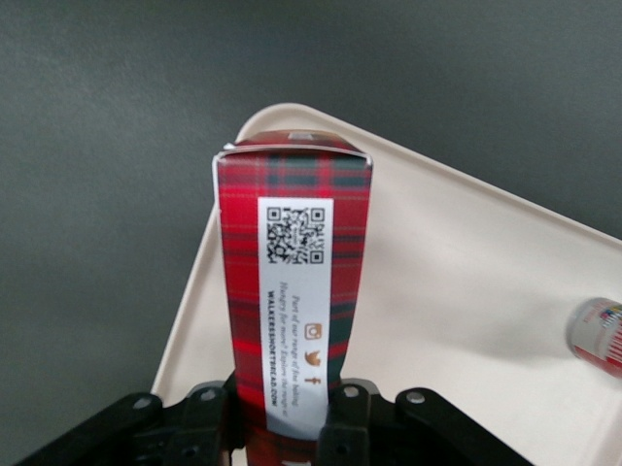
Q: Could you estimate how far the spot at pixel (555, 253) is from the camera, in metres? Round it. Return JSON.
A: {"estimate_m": 0.28}
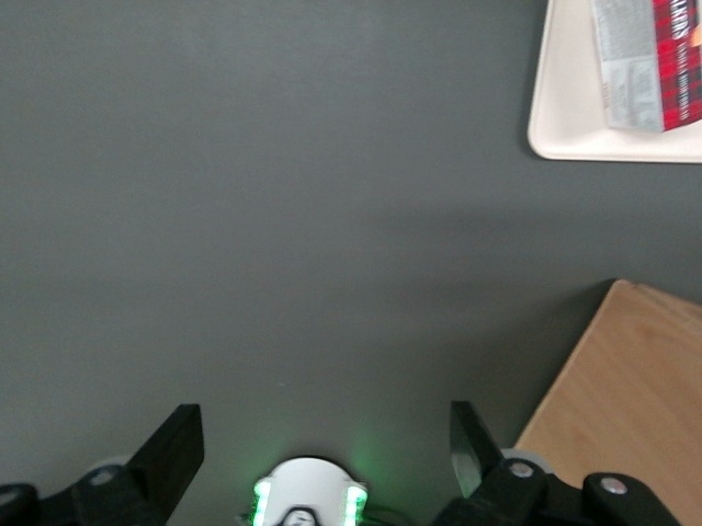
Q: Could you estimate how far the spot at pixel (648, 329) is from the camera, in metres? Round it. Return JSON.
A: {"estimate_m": 0.48}
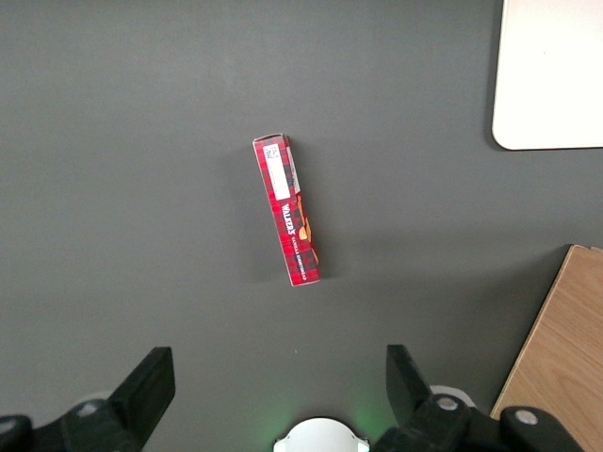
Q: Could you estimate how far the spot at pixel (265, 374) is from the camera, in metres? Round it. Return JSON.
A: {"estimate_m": 0.69}
